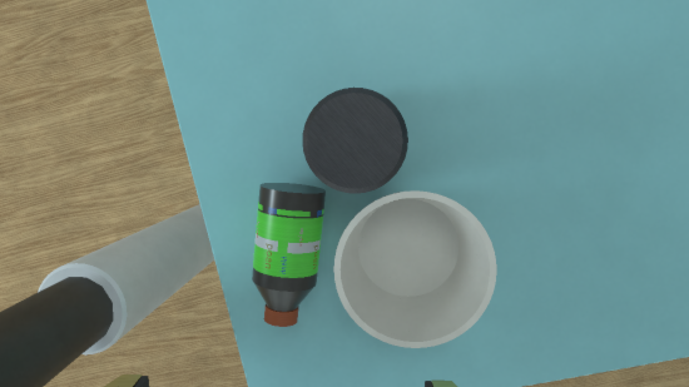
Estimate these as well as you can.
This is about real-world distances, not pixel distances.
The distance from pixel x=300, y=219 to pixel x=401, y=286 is 0.12 m.
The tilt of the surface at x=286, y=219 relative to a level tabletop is 2 degrees.
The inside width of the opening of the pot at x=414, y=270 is 0.11 m.
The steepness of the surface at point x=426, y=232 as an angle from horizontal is 0 degrees.
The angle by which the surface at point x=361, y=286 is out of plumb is 10 degrees.
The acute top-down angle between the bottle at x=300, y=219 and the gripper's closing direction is 85 degrees.
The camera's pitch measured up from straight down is 8 degrees.
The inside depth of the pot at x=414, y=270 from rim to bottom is 0.07 m.
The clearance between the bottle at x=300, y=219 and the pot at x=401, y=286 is 0.02 m.
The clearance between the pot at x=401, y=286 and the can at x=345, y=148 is 0.01 m.
